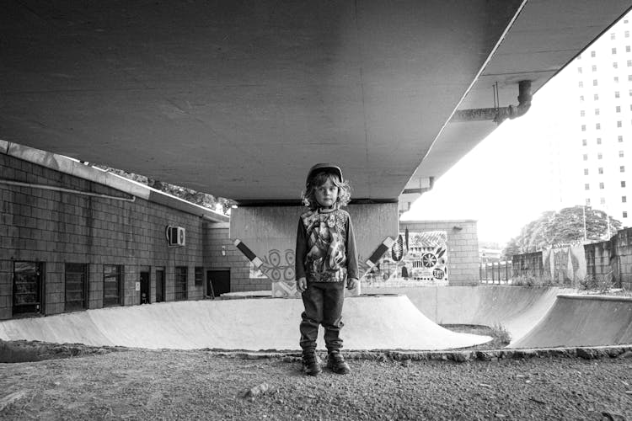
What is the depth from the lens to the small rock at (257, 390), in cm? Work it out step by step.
Opposite edges: (244, 395), (270, 385)
True size across the view: about 19.5 cm
Size in the image = sqrt((270 - 244)^2 + (395 - 385)^2) = 28 px
Focal length: about 540 px
Distance = focal length * true size / size in the image = 540 * 19.5 / 28 = 376.1 cm
